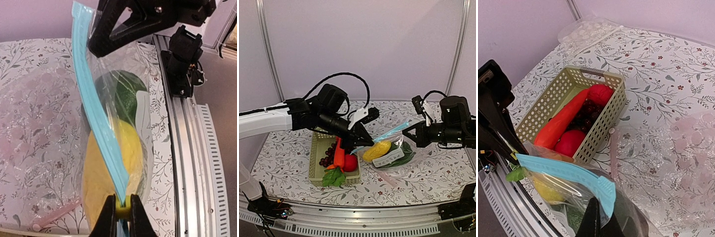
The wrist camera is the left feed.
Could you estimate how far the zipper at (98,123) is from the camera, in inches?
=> 3.7 in
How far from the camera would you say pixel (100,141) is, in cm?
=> 9.1 cm
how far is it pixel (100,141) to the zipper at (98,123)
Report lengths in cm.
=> 1.0 cm
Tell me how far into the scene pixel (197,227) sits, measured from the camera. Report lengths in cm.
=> 27.2 cm
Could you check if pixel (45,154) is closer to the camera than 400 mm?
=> yes
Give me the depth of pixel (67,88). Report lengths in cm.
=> 42.6 cm
